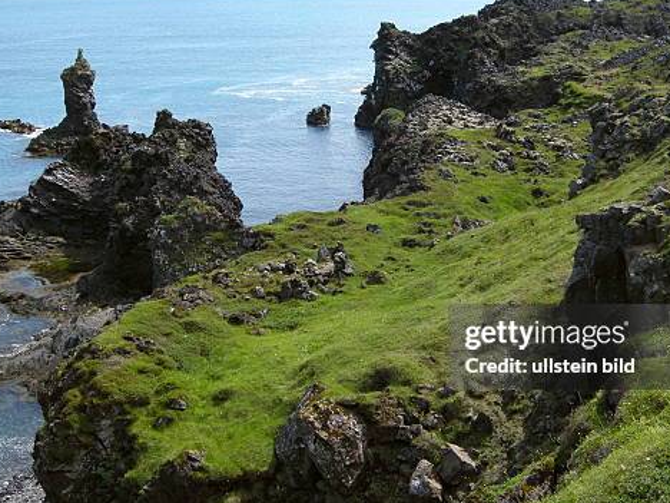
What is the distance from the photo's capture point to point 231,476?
3649 cm

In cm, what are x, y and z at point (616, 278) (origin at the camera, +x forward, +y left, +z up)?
(3387, -1157, -112)

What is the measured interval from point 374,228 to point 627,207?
3787 cm

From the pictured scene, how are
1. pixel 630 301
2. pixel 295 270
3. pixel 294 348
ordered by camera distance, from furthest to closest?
pixel 295 270 > pixel 294 348 > pixel 630 301

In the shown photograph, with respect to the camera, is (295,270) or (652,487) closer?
(652,487)

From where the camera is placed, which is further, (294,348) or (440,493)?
(294,348)

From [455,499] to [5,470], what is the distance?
126ft

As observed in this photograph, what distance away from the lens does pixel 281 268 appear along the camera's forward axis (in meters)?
61.5

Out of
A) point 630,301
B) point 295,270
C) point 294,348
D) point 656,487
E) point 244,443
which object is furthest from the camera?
point 295,270

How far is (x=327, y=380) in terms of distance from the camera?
1554 inches

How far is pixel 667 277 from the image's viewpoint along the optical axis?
31.2 m

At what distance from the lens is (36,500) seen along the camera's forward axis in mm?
53988

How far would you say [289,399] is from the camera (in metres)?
40.8

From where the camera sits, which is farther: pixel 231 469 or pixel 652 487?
pixel 231 469

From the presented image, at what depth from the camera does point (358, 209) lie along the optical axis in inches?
2995

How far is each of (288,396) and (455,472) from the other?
437 inches

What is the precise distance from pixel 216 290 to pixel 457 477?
2855 centimetres

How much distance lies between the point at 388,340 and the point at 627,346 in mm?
15191

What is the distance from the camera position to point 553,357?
116ft

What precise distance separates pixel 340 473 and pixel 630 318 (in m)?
13.0

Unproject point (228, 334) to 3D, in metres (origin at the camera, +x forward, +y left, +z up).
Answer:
(51.75, 6.56, -5.12)

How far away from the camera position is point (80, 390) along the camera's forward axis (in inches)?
1725

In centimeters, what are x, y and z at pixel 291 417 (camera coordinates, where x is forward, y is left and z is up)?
(3634, 189, -721)
